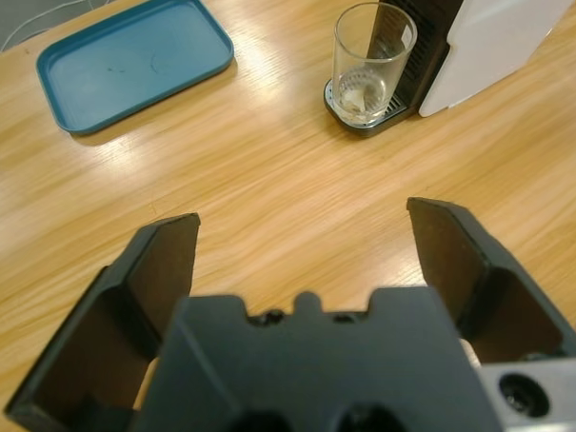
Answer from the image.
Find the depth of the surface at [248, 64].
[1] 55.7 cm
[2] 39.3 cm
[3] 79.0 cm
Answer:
2
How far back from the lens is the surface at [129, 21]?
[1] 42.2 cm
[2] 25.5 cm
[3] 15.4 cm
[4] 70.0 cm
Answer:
1
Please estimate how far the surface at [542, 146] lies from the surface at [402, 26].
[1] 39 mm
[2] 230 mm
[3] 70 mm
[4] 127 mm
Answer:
2
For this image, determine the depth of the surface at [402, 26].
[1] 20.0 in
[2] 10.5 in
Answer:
2
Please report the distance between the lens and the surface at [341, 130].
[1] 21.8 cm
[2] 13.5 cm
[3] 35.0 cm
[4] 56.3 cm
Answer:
3
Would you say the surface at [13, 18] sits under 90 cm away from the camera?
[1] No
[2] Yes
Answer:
1
